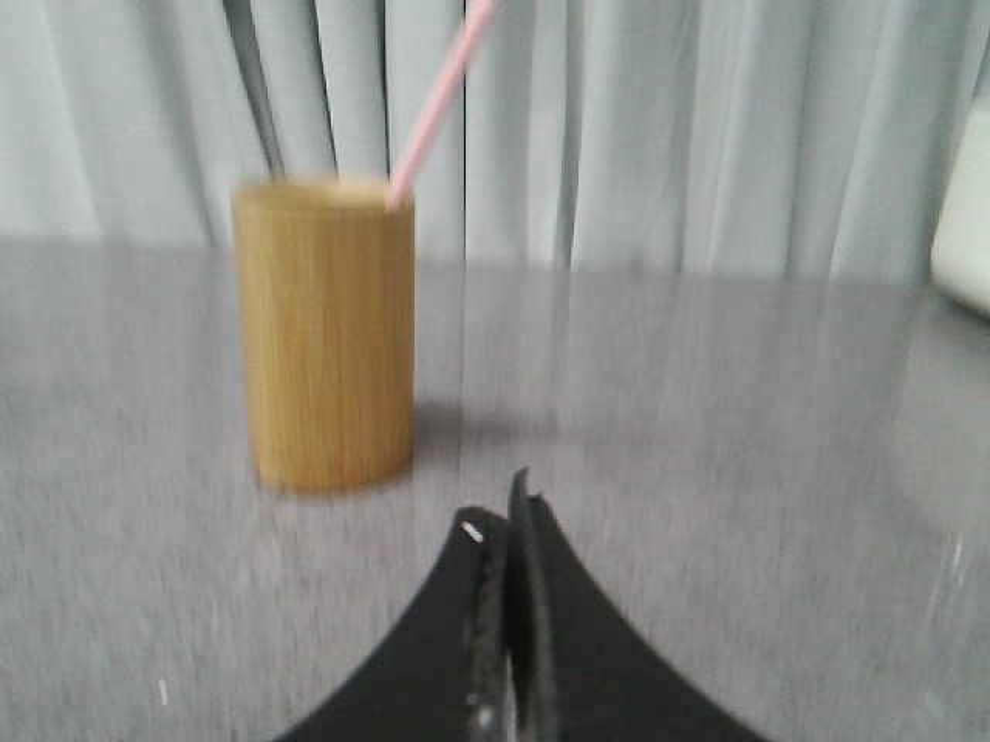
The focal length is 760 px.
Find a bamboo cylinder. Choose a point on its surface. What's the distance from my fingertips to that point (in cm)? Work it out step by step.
Where the fingertips would meet: at (509, 561), depth: about 11.7 cm
Bamboo cylinder: at (325, 258), depth: about 32.0 cm
Ahead = object depth - fingertip depth = 32.0 - 11.7 = 20.3 cm
Right of the fingertips: about -7.2 cm
Down from the fingertips: about -7.1 cm
Distance = sqrt(ahead^2 + right^2 + down^2) = sqrt(20.3^2 + (-7.2)^2 + (-7.1)^2) = 22.7 cm
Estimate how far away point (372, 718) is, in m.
0.064
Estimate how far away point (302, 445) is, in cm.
34.8
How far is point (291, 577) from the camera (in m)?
0.299
